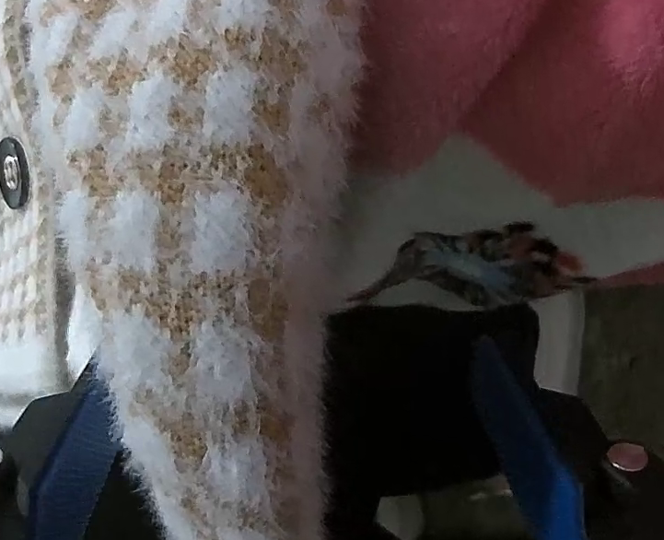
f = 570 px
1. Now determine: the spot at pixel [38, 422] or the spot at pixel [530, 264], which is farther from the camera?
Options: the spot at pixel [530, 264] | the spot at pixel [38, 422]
the spot at pixel [530, 264]
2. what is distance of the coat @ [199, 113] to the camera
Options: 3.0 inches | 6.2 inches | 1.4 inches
3.0 inches
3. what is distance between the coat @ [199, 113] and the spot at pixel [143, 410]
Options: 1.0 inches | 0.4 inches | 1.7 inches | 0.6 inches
1.7 inches
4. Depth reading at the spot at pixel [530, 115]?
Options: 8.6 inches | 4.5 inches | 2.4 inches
4.5 inches
